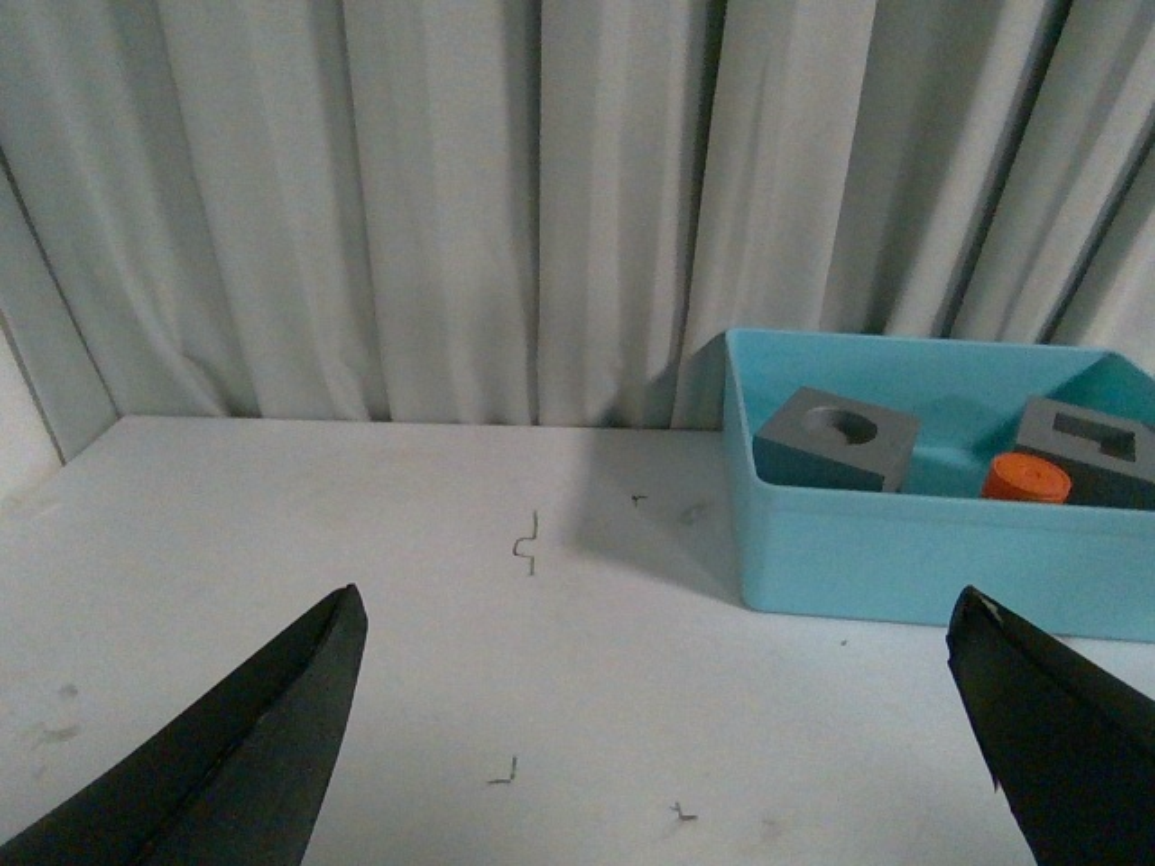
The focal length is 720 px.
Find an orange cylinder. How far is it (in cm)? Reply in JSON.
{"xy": [1027, 477], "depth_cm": 45.6}
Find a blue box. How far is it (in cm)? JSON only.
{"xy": [903, 569], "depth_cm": 42.8}
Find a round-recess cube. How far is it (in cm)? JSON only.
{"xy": [834, 439], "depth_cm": 49.5}
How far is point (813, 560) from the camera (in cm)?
43.1
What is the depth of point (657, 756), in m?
0.377
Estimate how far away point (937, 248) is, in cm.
55.9
